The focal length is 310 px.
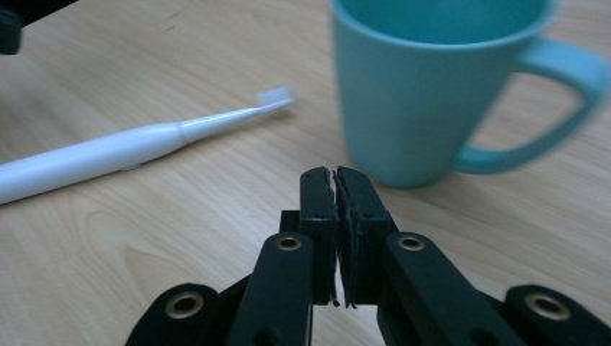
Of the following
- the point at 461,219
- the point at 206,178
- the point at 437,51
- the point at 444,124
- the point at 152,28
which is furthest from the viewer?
the point at 152,28

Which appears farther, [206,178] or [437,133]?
[206,178]

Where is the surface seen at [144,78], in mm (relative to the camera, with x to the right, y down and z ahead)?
(-145, -85, 281)

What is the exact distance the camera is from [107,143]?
207 mm

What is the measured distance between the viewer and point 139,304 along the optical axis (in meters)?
0.164

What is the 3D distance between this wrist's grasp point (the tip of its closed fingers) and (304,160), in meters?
0.098

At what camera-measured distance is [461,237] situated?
16.8 centimetres

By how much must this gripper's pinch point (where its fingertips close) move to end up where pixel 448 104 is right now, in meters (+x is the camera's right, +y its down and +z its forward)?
(0.050, -0.034, 0.014)

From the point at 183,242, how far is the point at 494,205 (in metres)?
0.180

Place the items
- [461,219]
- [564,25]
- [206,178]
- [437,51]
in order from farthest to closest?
[564,25] → [206,178] → [461,219] → [437,51]

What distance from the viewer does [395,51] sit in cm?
11.2

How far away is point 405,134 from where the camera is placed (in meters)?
0.148

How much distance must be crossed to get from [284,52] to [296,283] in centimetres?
26.0

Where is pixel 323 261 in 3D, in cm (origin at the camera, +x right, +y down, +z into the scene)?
(0.5, 2.2, 7.6)

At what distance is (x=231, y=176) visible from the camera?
0.208 m

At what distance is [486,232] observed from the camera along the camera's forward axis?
0.168 meters

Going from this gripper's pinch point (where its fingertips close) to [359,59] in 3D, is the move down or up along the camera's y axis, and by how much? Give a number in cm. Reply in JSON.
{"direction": "up", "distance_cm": 5.2}

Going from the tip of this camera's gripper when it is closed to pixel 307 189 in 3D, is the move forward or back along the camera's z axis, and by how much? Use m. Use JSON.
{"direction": "back", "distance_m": 0.023}

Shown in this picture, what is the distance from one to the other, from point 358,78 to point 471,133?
0.064 meters

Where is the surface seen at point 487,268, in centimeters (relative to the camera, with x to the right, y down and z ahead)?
(9.3, 4.9, 15.8)

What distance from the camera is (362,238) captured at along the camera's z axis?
0.074 m

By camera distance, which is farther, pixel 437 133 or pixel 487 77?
pixel 437 133

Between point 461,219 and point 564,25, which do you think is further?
point 564,25

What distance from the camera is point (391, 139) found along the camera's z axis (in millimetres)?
155

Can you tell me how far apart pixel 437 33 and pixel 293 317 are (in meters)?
0.177

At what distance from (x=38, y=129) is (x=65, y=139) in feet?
0.113

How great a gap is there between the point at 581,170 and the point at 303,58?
0.699ft
